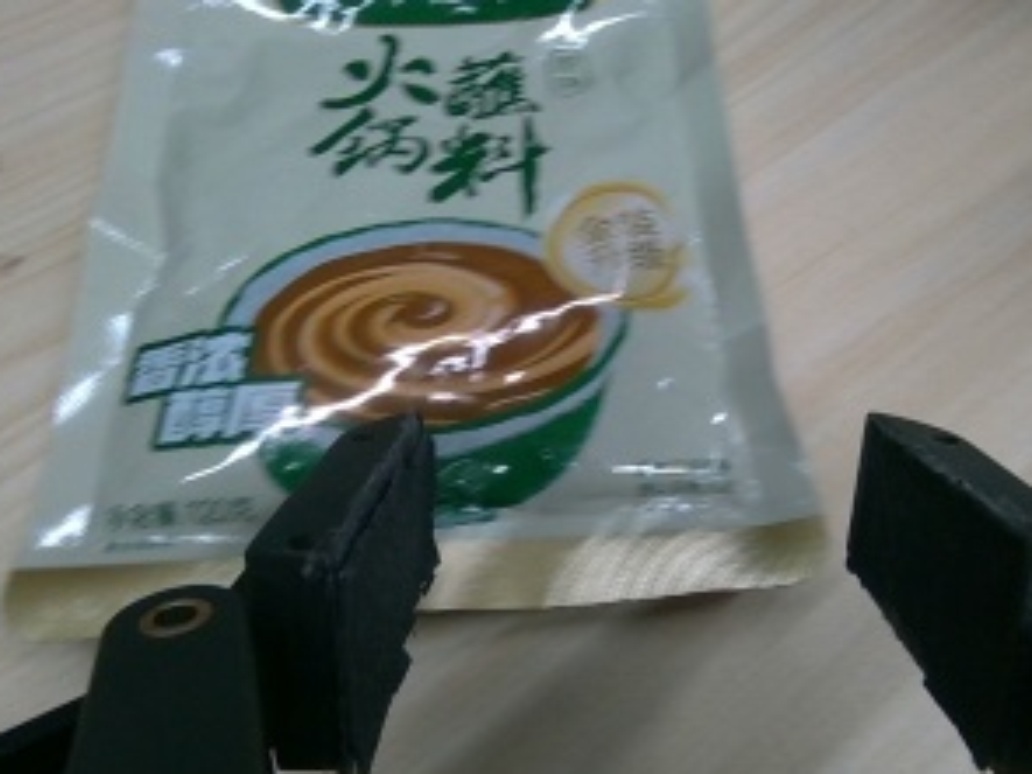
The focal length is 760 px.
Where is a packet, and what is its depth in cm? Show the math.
Position in the image: (414, 225)
Edges: (79, 319), (753, 279)
Span in the image = √((753 − 79)² + (319 − 279)²) = 675 px
True span ≈ 13.1 cm
Distance = focal length × true span ÷ span in the image = 760 × 13.1 ÷ 675 = 14.7 cm
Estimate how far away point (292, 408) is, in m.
0.13
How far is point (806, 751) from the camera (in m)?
0.12
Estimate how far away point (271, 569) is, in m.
0.07
